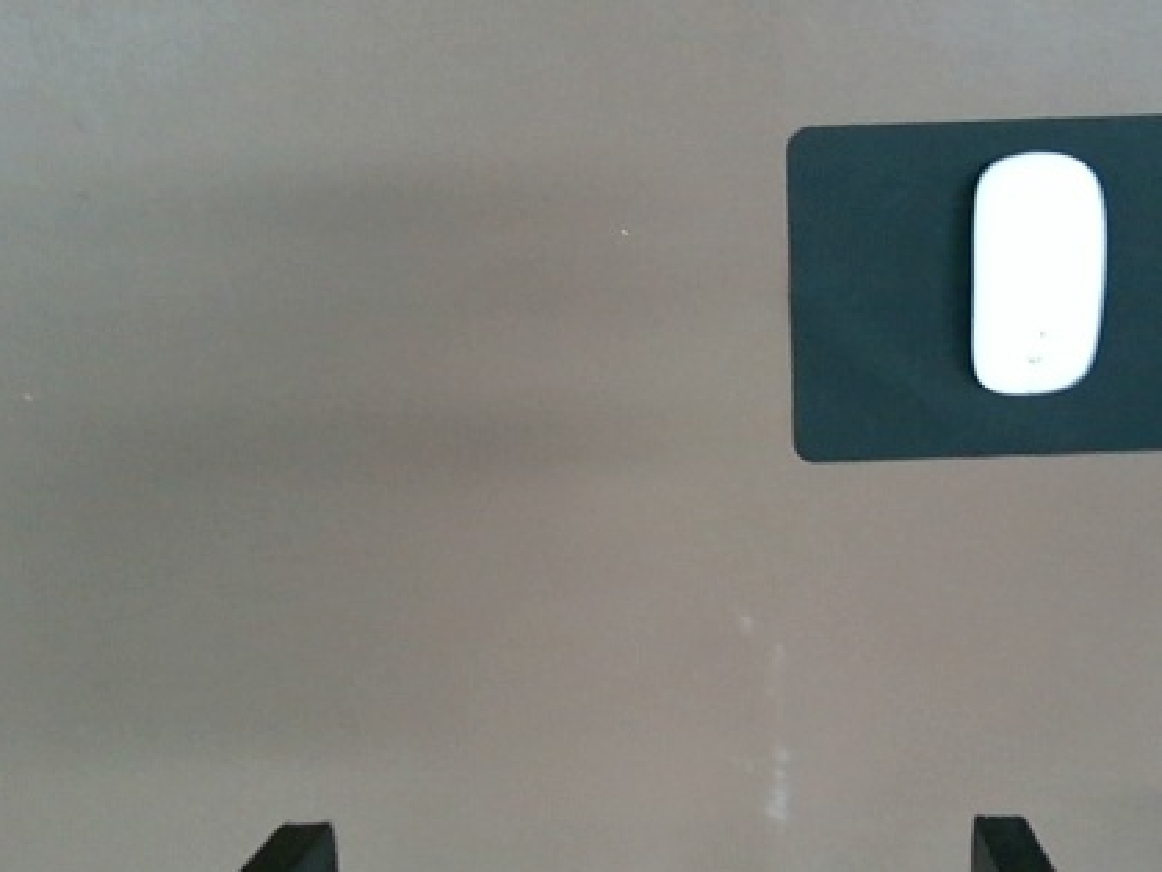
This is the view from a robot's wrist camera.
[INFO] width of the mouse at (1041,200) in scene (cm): 6.2
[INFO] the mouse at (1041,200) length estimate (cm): 11.2
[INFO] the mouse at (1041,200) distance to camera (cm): 48.3
